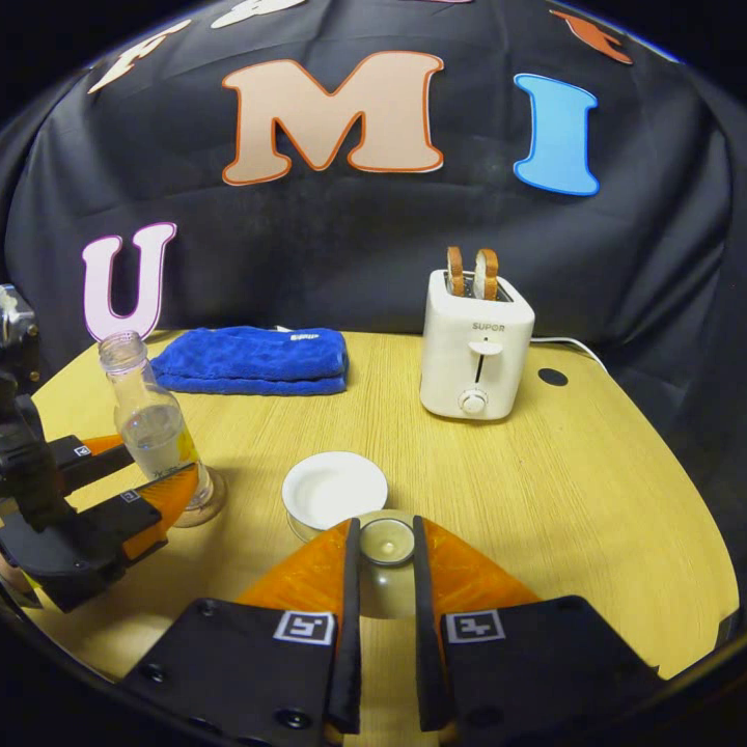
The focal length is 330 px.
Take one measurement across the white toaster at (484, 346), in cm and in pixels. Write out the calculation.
Actual size ≈ 12.4 cm
Opposite edges: (423, 341), (526, 351)
Size in pixels = √((526 - 423)² + (351 - 341)²) = 103 px
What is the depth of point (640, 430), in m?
0.413
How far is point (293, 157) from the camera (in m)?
0.416
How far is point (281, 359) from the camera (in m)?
0.487
